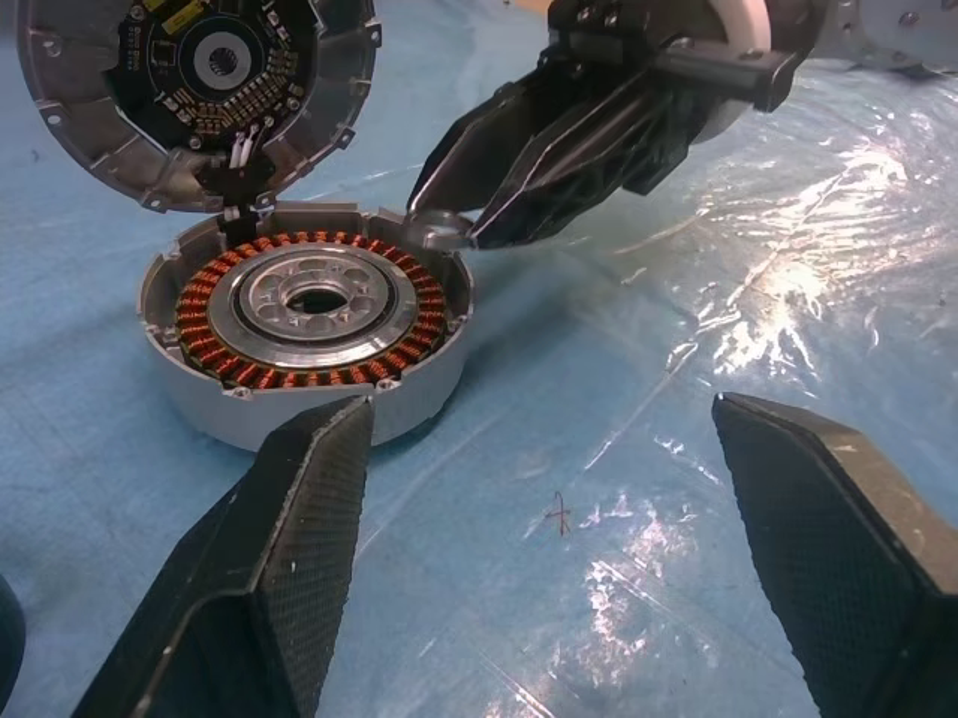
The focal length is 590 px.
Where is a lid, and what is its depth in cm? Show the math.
Location: (160, 93)
Opposite edges: (36, 106), (361, 106)
Size in pixels = 361 - 36 = 325 px
True size ≈ 8.7 cm
Depth = focal length · true size / size in pixels = 590 · 8.7 / 325 = 15.8 cm
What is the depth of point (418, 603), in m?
0.14
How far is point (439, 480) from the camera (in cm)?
17.1
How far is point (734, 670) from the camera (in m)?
0.14
